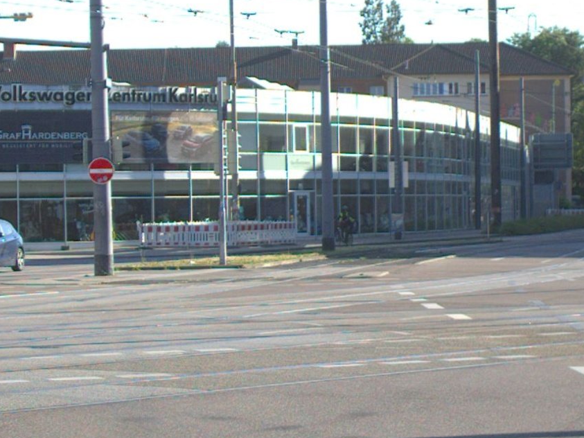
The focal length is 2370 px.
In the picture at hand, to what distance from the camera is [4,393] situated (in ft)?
65.8

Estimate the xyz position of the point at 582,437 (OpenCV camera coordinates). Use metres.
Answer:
(2.06, 1.53, 16.83)

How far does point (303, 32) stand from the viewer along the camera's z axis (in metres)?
55.6

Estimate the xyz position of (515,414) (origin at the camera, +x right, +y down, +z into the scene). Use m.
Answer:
(1.72, 1.49, 18.28)

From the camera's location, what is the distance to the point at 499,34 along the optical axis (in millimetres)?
60217

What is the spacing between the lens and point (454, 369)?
2248 centimetres

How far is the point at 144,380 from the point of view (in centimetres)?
2147

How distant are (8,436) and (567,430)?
4.05 metres

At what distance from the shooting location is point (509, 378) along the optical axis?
2139 cm

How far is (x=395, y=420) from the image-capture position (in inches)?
703

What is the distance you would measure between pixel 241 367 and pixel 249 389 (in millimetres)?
2779

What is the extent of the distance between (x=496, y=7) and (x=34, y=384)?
29539 millimetres

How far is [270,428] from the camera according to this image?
17063mm

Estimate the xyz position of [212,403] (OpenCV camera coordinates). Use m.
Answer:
(-0.64, 1.47, 19.05)

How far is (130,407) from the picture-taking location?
18.6m
